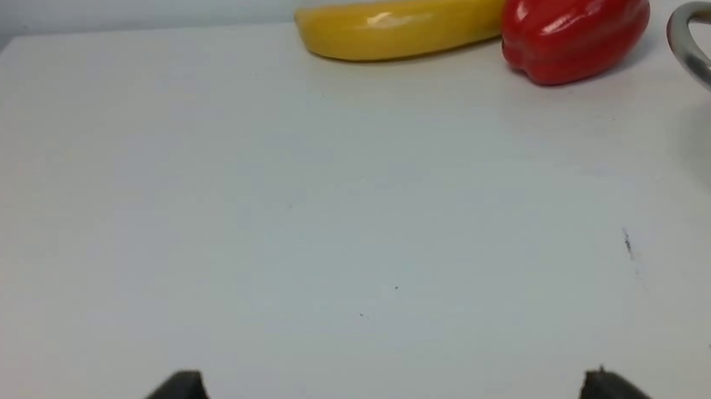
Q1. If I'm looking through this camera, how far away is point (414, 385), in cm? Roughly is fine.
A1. It's 29 centimetres away.

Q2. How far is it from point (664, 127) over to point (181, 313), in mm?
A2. Best guess: 270 millimetres.

